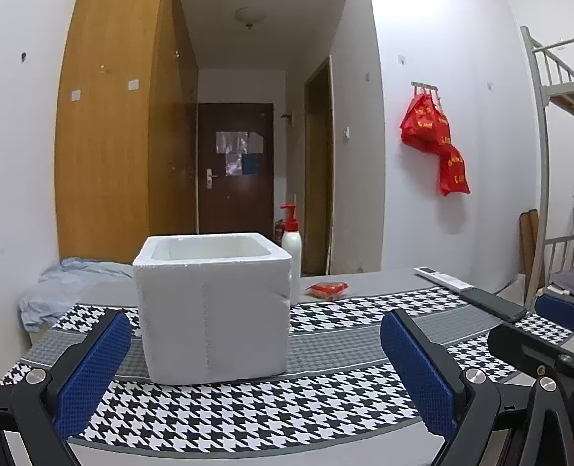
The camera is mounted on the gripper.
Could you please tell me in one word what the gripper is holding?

Nothing

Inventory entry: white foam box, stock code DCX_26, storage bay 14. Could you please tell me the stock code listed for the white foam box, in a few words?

Stock code DCX_26

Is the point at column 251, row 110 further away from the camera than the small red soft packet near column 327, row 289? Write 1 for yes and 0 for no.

1

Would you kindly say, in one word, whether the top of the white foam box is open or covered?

Open

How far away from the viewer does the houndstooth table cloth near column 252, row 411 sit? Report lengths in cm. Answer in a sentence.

The estimated depth of the houndstooth table cloth near column 252, row 411 from the camera is 29.5 centimeters.

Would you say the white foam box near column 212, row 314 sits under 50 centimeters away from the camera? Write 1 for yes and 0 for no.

1

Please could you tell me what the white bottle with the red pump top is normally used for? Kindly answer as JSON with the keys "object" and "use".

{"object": "pump bottle", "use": "dispensing liquid"}

